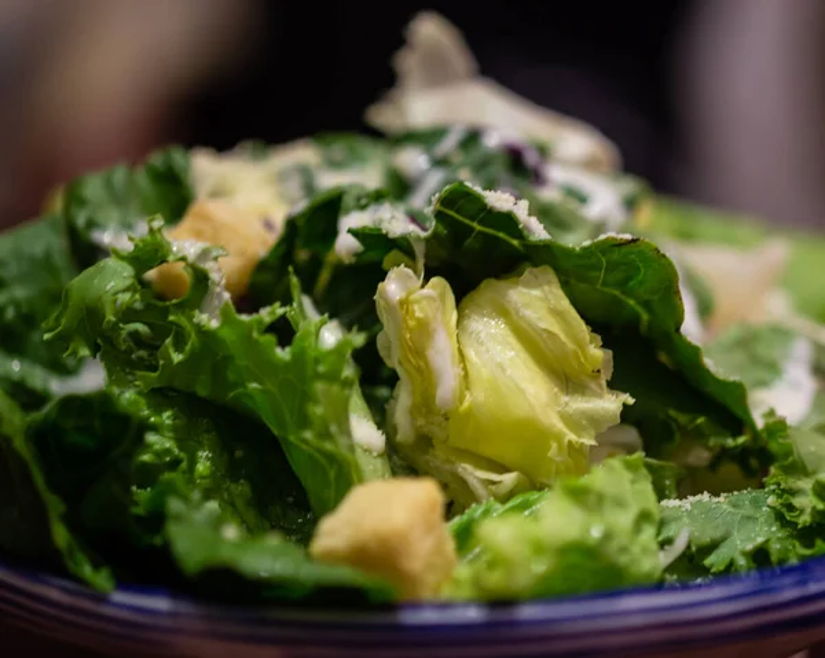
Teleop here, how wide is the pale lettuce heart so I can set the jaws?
3.9 centimeters.
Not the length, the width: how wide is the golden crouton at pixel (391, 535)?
2.0 centimeters.
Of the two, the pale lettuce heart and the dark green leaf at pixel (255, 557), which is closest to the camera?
The dark green leaf.
